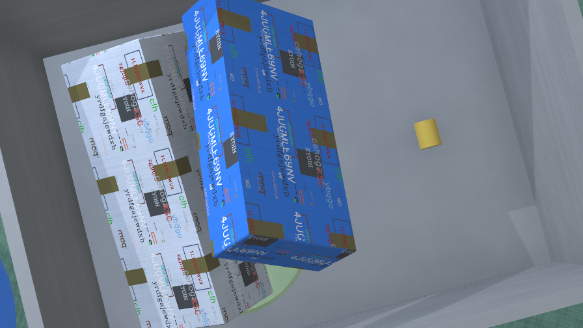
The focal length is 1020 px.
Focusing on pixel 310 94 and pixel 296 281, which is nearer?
pixel 310 94

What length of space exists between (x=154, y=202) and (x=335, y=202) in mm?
126

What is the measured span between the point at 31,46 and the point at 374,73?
290 millimetres

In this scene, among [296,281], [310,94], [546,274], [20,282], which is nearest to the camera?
[20,282]

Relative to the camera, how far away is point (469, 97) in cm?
88.8

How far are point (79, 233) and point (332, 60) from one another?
26.1 cm

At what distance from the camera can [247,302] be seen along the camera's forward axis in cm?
73.4

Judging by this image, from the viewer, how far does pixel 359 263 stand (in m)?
0.879

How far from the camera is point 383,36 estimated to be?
0.891 m

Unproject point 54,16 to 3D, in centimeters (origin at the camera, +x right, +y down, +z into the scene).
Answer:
(-17.6, -11.0, 76.1)

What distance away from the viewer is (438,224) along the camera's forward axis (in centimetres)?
88.1

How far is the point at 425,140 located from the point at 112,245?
0.927 feet

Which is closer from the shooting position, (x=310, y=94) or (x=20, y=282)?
(x=20, y=282)

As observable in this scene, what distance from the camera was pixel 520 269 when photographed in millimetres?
879

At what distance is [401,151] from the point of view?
88.5 centimetres

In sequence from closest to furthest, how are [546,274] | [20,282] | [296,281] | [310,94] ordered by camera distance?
[20,282] < [310,94] < [546,274] < [296,281]

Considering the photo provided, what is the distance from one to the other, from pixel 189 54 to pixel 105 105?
0.225ft

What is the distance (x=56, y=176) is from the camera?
81.7cm

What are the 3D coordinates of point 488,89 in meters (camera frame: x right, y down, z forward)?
(0.171, -0.065, 0.889)

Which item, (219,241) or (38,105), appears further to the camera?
(38,105)

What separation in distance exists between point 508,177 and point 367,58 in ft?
0.524

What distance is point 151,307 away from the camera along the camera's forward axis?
73.6 centimetres

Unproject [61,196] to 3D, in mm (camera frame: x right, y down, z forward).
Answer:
(-184, 26, 817)
